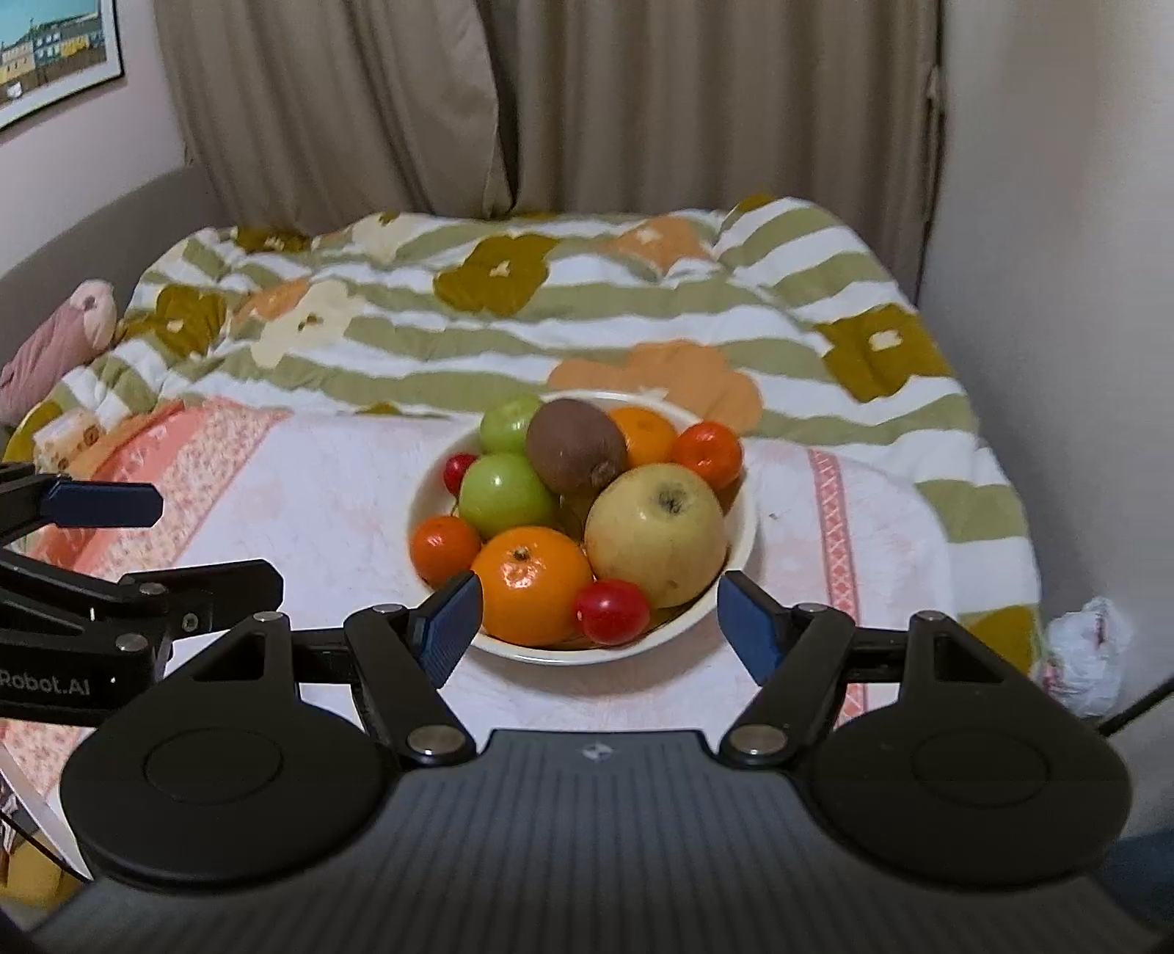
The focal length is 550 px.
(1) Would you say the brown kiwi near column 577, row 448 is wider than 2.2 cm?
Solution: yes
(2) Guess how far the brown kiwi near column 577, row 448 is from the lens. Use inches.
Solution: About 10.8 in.
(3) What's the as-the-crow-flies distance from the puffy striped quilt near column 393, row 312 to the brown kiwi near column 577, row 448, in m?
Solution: They're about 0.805 m apart.
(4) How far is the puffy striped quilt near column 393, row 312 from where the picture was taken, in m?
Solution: The puffy striped quilt near column 393, row 312 sits about 0.945 m away.
